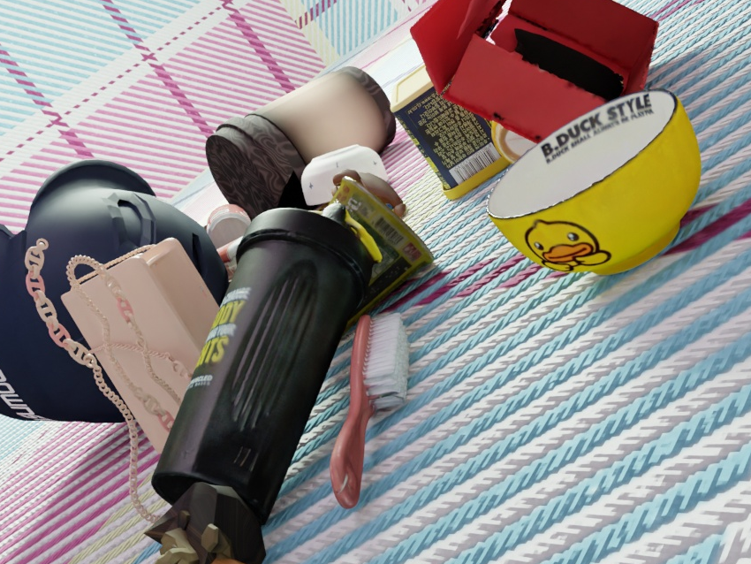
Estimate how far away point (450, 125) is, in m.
0.75
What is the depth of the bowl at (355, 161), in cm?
99.1
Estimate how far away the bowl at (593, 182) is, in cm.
45.8
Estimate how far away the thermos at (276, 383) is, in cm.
52.5
